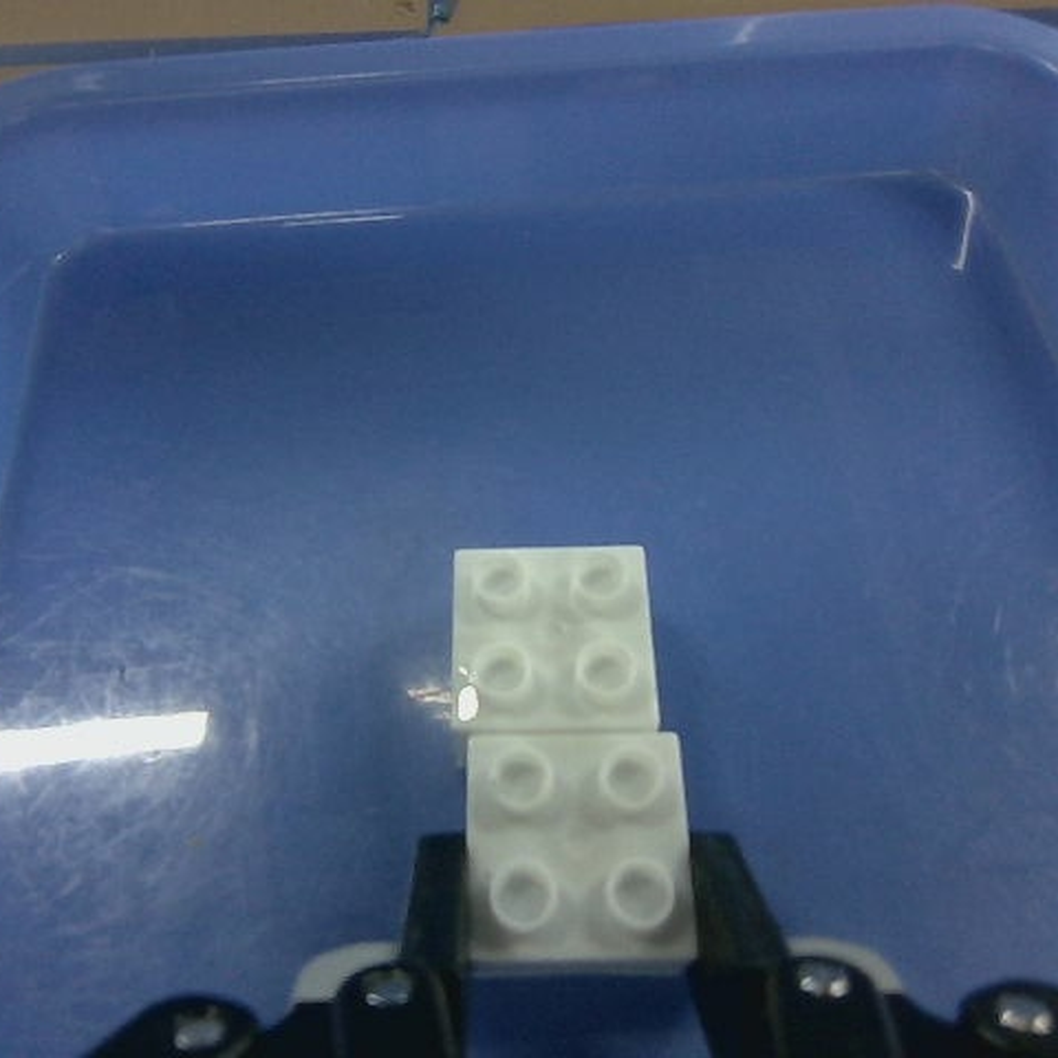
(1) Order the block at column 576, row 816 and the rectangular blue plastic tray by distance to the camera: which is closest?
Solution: The block.
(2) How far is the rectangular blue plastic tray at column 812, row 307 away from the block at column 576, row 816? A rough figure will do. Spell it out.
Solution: Thirteen centimetres.
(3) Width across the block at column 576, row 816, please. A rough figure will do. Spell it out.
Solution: Three centimetres.
